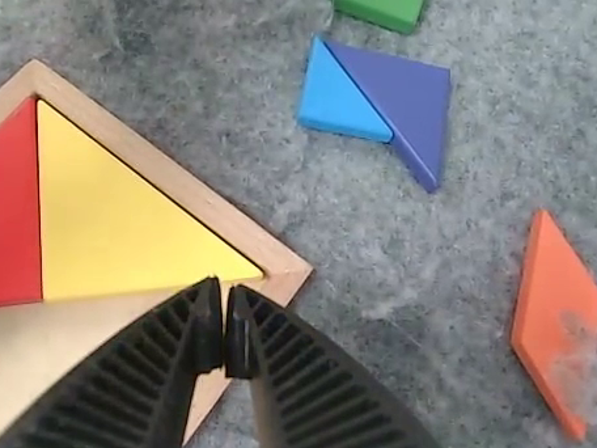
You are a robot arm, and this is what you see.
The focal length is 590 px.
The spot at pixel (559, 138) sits 23 cm from the camera.
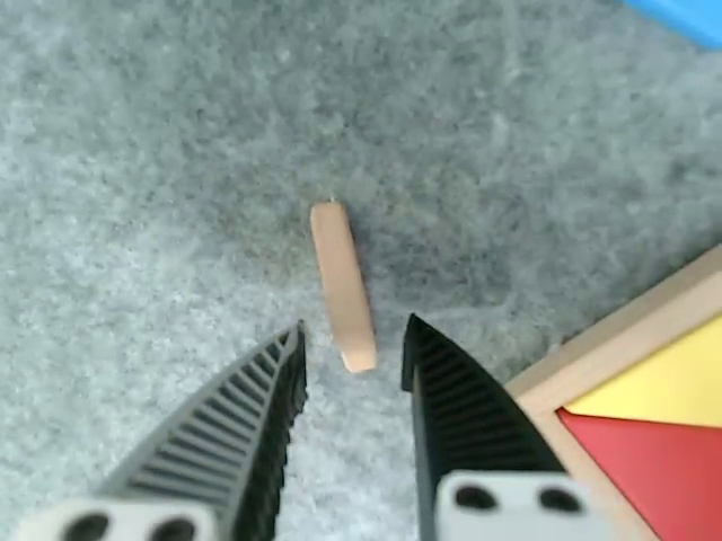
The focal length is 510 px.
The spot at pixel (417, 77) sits 10 cm from the camera.
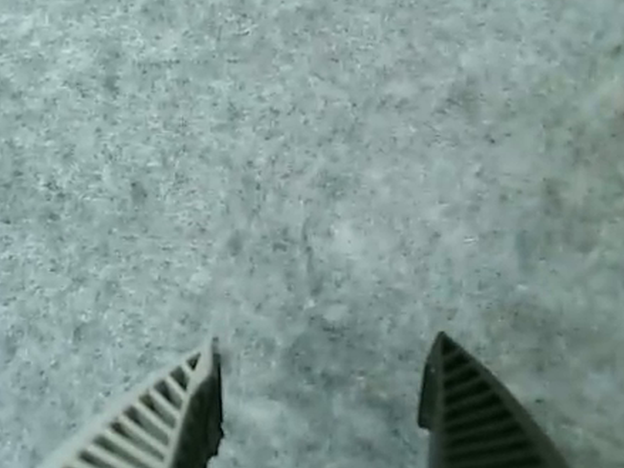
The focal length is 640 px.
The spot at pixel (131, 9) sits 18 cm from the camera.
